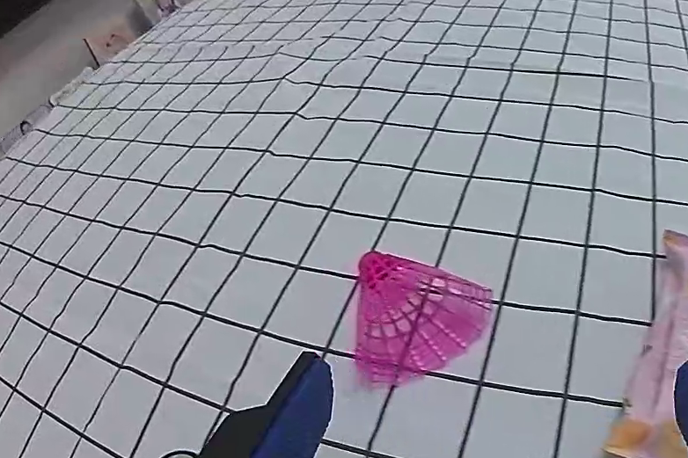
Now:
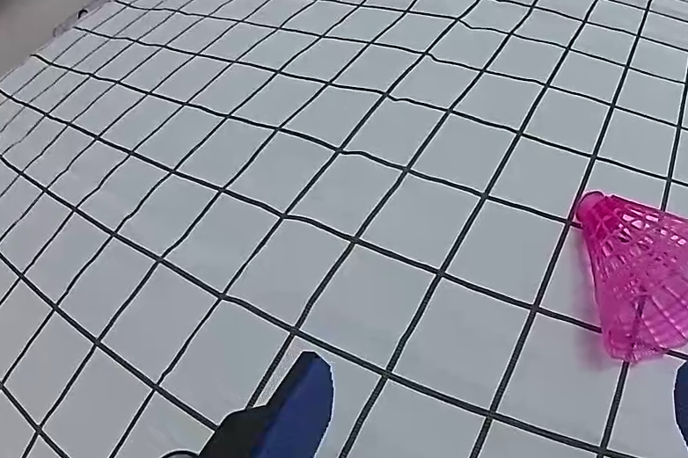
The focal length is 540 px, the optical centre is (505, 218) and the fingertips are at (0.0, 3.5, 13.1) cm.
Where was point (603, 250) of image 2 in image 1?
[372, 296]
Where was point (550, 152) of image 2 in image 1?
[352, 221]
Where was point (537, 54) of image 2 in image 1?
[356, 134]
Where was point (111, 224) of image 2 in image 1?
[47, 324]
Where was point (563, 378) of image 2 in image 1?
[346, 401]
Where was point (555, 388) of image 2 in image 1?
[336, 408]
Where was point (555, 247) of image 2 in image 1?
[346, 300]
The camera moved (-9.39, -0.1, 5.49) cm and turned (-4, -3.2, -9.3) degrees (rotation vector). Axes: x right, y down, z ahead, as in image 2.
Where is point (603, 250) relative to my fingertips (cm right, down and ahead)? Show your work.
Match in image 1: (372, 296)
Lens distortion: small
Corrected for the turn = (372, 296) rotated by (4, 3.2, 9.3) degrees = (397, 238)
Shift in x = 397 − 603 = -206 px
Pixels from centre = 397 − 505 = -108 px
Depth = (focal length × move right − pixels from centre × move ahead) ÷ shift = (540 × (-9.39) − (-108) × 5.49) ÷ (-206) = (-5070.6 − (-592.92)) ÷ (-206) = -4477.68 ÷ (-206) = 21.7 cm
Right of the camera = (x − centre x) × depth ÷ focal length = (603 − 505) × 21.7 ÷ 540 = 3.9 cm
Down from the camera = (y − centre y) × depth ÷ focal length = (250 − 218) × 21.7 ÷ 540 = 1.3 cm
From the fingertips = (right, down, depth) − fingertips = (3.9, 1.3, 21.7) − (0.0, 3.5, 13.1) = (3.9, -2.2, 8.6) cm
Is that point where the fingertips would close? no
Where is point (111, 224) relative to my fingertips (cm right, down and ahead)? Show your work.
Match in image 1: (47, 324)
Lens distortion: too large to triangulate
Estimated depth ≈ 21.2 cm
Right of the camera ≈ -19.2 cm
Down from the camera ≈ 0.3 cm
From the fingertips = (right, down, depth) − fingertips = (-19.2, 0.3, 21.2) − (0.0, 3.5, 13.1) = (-19.2, -3.2, 8.1) cm
Is that point where the fingertips would close? no
